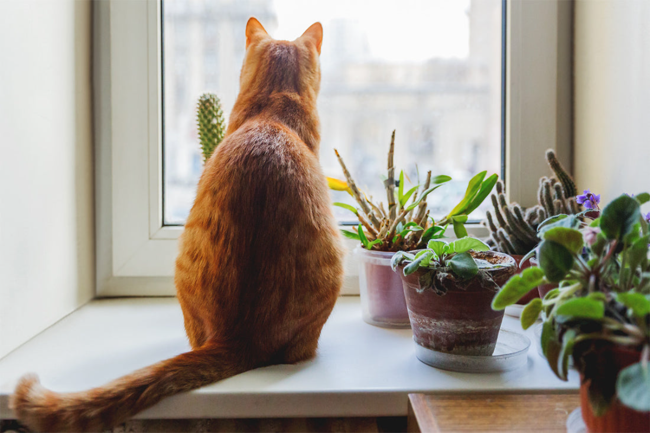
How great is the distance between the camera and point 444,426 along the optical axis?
1.55 ft

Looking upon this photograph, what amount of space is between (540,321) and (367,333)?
0.91ft

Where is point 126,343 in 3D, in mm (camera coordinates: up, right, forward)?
(-186, -291, 720)

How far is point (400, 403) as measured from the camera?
56 cm

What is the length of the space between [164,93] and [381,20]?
0.46 metres

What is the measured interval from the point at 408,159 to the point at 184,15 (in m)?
0.53

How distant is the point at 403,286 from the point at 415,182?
17.1 inches

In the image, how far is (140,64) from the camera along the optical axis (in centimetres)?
92

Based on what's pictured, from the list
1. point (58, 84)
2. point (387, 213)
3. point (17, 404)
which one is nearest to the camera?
point (17, 404)

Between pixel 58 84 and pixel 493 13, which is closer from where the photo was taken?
pixel 58 84

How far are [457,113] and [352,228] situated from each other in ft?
1.13

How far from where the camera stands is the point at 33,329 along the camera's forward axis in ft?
2.36

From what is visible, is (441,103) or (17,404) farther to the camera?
(441,103)

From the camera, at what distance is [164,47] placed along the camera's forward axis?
0.96 metres

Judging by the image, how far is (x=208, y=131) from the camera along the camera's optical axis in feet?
2.62

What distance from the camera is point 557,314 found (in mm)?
383

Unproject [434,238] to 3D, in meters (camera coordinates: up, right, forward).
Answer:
(-0.03, 0.17, 0.78)

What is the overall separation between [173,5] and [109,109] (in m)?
0.25

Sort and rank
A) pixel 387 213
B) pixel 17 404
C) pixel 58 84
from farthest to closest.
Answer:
pixel 387 213 → pixel 58 84 → pixel 17 404

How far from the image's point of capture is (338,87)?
101 cm

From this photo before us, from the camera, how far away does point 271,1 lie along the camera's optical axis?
3.27 ft

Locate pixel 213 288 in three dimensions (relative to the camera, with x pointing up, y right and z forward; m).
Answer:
(-0.09, -0.13, 0.59)

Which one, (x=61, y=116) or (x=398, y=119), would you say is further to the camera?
(x=398, y=119)
